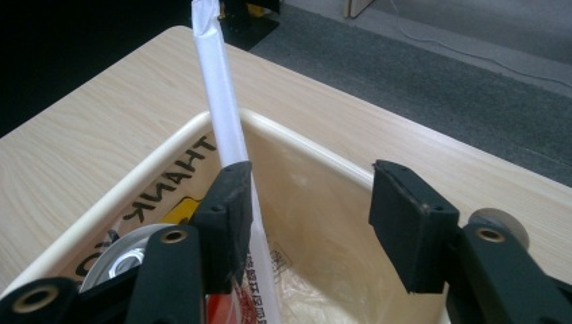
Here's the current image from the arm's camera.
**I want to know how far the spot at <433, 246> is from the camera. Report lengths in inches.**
2.8

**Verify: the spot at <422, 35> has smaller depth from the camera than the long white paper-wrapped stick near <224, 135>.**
no

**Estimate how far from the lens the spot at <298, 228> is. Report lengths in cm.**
22.7

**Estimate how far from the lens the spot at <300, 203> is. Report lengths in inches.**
7.8

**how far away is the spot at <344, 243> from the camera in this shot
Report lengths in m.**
0.197

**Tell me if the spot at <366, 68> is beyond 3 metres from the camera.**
no

